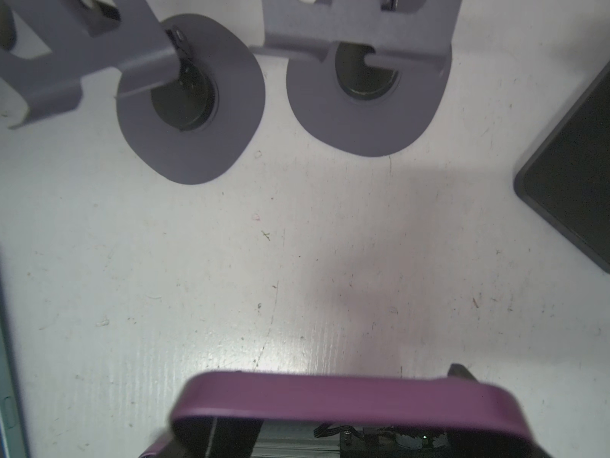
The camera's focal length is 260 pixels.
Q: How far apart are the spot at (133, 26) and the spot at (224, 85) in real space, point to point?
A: My estimate is 7 cm.
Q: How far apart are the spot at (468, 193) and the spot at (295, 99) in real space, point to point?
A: My estimate is 10 cm.
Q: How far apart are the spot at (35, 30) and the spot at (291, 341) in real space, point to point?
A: My estimate is 14 cm.
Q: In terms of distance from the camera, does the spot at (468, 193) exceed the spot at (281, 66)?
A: no
